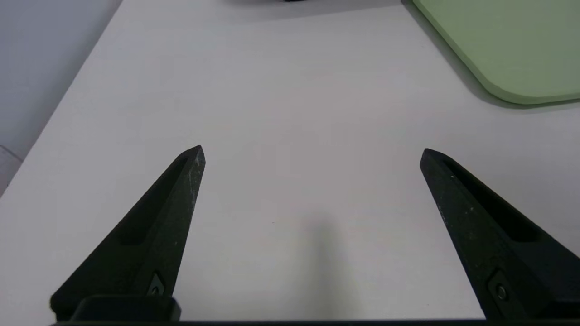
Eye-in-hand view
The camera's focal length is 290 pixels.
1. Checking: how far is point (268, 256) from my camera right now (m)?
I'd estimate 0.189 m.
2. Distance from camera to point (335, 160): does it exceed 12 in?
No
